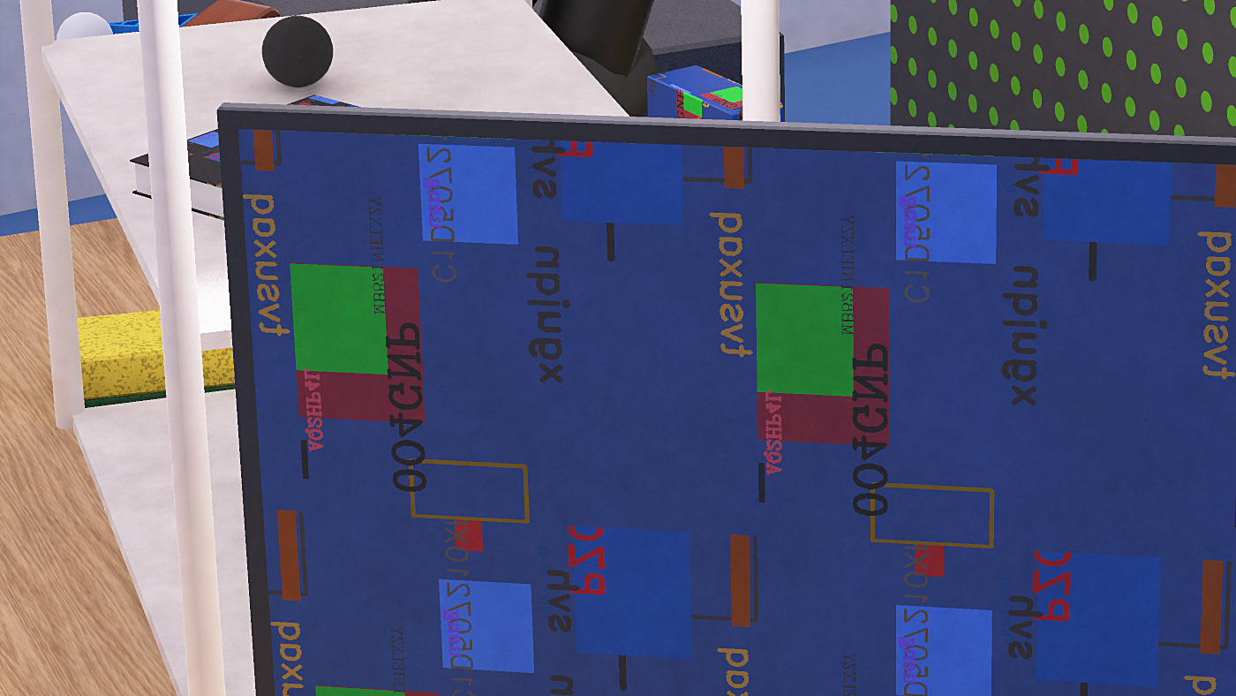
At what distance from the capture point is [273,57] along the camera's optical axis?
217.8 cm

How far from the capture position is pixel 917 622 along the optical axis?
5.466 ft

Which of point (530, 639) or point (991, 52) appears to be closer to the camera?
point (530, 639)

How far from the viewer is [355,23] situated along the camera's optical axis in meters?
2.308

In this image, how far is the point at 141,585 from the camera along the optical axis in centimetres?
214.2

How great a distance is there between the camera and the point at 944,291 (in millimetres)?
1608

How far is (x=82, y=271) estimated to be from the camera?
2.623m

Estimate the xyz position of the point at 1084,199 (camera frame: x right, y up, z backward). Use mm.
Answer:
(188, 60, -1582)

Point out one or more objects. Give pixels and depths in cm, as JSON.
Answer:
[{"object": "ball", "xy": [297, 51], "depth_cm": 217.3}]

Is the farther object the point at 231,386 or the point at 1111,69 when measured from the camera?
the point at 1111,69

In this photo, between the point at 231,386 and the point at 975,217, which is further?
the point at 231,386

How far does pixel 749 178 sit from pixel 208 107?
63.2 cm

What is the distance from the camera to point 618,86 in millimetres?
2598

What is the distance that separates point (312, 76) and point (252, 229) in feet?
1.766

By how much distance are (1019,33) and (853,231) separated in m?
1.147

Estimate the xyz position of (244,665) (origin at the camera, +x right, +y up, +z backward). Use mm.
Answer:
(-194, -165, -2048)

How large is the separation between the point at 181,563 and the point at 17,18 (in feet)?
11.033

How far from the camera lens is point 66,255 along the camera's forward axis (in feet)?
7.653
